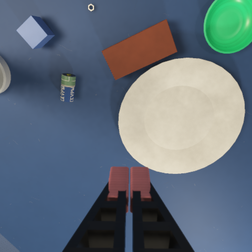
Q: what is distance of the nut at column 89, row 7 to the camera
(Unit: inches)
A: 13.4 in
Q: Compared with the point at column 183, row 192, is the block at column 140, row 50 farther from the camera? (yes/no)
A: No
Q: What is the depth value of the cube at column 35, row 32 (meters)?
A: 0.330 m
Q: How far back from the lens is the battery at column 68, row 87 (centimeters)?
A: 37.8 cm
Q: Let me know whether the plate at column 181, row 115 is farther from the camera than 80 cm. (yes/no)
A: No
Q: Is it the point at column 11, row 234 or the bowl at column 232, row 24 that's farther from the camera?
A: The point at column 11, row 234
